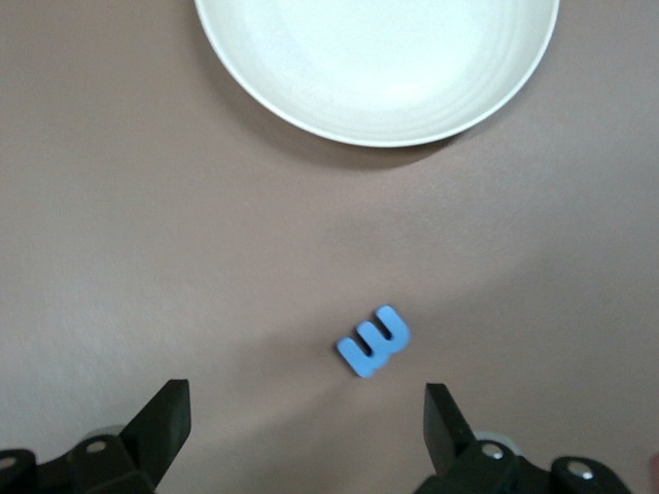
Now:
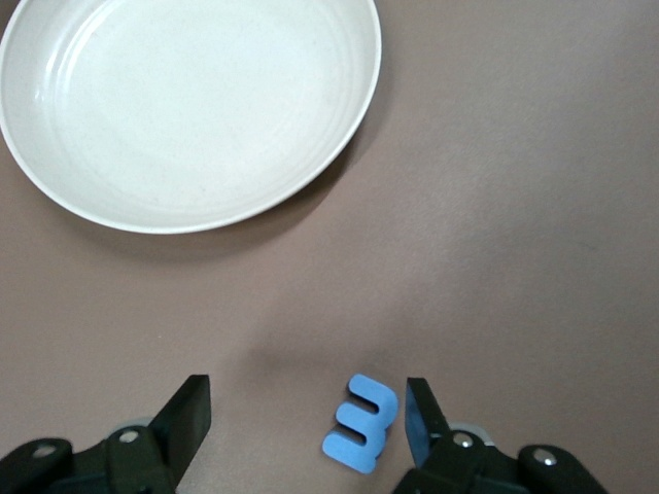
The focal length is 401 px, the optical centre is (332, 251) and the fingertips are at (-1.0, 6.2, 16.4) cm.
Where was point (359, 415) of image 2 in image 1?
[375, 336]
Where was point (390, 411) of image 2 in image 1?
[401, 342]
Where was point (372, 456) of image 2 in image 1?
[372, 367]
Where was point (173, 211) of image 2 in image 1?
[300, 106]
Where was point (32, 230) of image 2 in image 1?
[173, 59]
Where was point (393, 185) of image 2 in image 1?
[484, 175]
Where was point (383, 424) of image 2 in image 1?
[391, 350]
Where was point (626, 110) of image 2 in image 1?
out of view
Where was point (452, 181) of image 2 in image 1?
[530, 196]
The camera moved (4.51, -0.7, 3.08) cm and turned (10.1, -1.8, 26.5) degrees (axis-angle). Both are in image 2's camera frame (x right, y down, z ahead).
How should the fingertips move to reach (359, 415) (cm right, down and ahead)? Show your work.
In image 1: (375, 336)
Lens distortion: small
With the camera's turn undone = (375, 336) rotated by (-10.1, 1.8, -26.5) degrees = (442, 378)
Disparity in x = 442 - 359 = 83 px
Pixels from centre = 442 - 332 = 110 px
Depth = (focal length * move right - pixels from centre * move ahead) / disparity = (401 * 4.51 - 110 * 3.08) / 83 = (1808.51 - 338.8) / 83 = 1469.71 / 83 = 17.7 cm
Right of the camera = (x - centre x) * depth / focal length = (359 - 332) * 17.7 / 401 = 1.2 cm
Down from the camera = (y - centre y) * depth / focal length = (415 - 251) * 17.7 / 401 = 7.2 cm
Offset = (right, down, depth) - fingertips = (1.2, 7.2, 17.7) - (-1.0, 6.2, 16.4) = (2.2, 1.0, 1.3) cm
Is that point where the fingertips would close? maybe
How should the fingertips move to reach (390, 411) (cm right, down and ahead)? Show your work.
In image 1: (401, 342)
Lens distortion: small
With the camera's turn undone = (401, 342) rotated by (-10.1, 1.8, -26.5) degrees = (469, 372)
Disparity in x = 469 - 390 = 79 px
Pixels from centre = 469 - 332 = 137 px
Depth = (focal length * move right - pixels from centre * move ahead) / disparity = (401 * 4.51 - 137 * 3.08) / 79 = (1808.51 - 421.96) / 79 = 1386.55 / 79 = 17.6 cm
Right of the camera = (x - centre x) * depth / focal length = (390 - 332) * 17.6 / 401 = 2.5 cm
Down from the camera = (y - centre y) * depth / focal length = (411 - 251) * 17.6 / 401 = 7.0 cm
Offset = (right, down, depth) - fingertips = (2.5, 7.0, 17.6) - (-1.0, 6.2, 16.4) = (3.5, 0.8, 1.2) cm
Is that point where the fingertips would close? maybe
